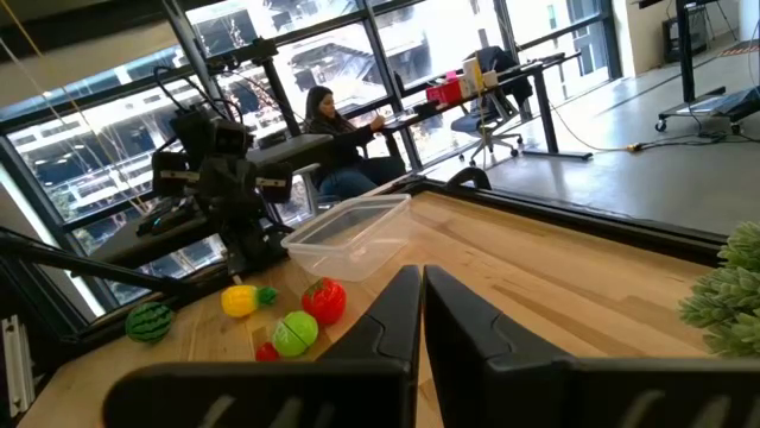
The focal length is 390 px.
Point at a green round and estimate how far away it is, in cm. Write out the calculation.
Position in the image: (149, 320)
Edge pixels: (129, 315), (169, 329)
Span in the image = sqrt((169 - 129)^2 + (329 - 315)^2) = 42 px
Real span ≈ 6.5 cm
Distance = focal length * real span / span in the image = 390 * 6.5 / 42 = 60.4 cm
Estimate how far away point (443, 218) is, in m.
0.65
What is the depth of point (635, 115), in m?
3.42
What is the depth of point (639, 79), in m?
4.23
